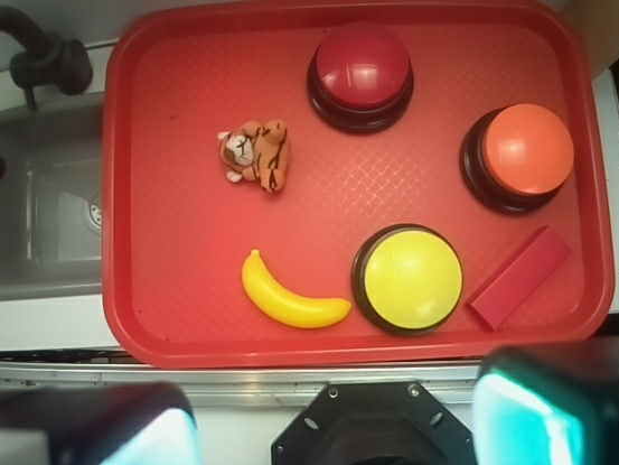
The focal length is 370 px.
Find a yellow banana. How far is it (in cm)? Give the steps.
Location: (289, 298)
Edge pixels: (242, 271), (335, 323)
Size in the image = sqrt((335 - 242)^2 + (323 - 271)^2) = 107 px
True size ≈ 8.0 cm
Depth = focal length * true size / size in the image = 370 * 8.0 / 107 = 27.7 cm
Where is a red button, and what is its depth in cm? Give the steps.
Location: (360, 74)
Edge pixels: (360, 24), (360, 130)
Size in the image = 130 - 24 = 106 px
True size ≈ 7.9 cm
Depth = focal length * true size / size in the image = 370 * 7.9 / 106 = 27.6 cm
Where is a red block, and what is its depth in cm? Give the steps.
Location: (519, 277)
Edge pixels: (480, 316), (560, 237)
Size in the image = sqrt((560 - 480)^2 + (316 - 237)^2) = 112 px
True size ≈ 8.9 cm
Depth = focal length * true size / size in the image = 370 * 8.9 / 112 = 29.4 cm
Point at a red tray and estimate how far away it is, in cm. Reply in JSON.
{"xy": [179, 303], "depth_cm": 28.9}
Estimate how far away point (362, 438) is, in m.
0.232
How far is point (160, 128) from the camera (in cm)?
30.0
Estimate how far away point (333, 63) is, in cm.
26.8
